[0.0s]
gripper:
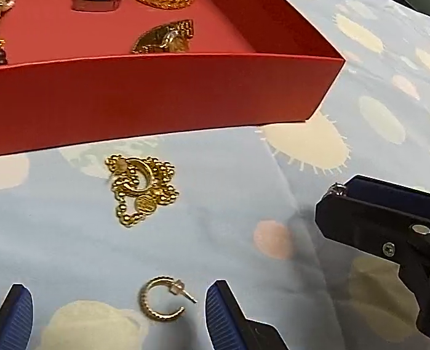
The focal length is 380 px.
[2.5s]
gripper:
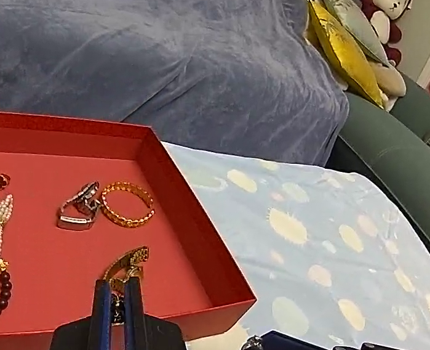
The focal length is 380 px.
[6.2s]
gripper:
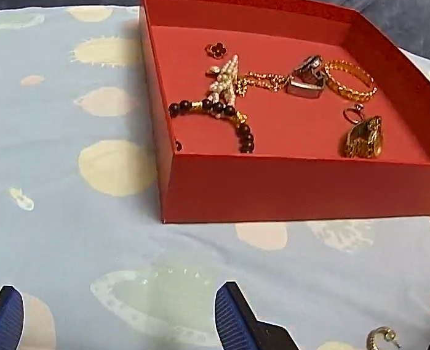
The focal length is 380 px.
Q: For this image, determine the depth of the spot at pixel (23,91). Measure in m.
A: 0.253 m
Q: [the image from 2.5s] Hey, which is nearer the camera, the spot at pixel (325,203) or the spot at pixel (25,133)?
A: the spot at pixel (25,133)
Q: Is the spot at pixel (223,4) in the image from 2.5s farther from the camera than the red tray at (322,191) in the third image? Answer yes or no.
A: yes
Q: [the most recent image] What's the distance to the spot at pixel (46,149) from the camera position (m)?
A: 0.216 m
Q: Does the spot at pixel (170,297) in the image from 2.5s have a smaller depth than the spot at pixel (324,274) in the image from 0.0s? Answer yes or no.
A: no
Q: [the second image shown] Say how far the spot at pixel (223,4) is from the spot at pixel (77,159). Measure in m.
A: 1.127 m
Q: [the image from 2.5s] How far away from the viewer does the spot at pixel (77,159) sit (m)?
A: 0.405 m
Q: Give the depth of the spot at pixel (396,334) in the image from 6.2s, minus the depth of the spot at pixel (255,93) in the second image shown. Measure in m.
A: -0.932 m
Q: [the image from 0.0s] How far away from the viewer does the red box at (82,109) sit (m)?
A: 0.152 m
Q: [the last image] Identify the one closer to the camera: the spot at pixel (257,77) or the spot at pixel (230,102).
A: the spot at pixel (230,102)
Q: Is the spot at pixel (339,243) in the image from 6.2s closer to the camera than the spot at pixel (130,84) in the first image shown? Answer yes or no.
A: no
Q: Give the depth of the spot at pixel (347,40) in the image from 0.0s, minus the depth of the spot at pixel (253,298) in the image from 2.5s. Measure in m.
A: 0.067 m
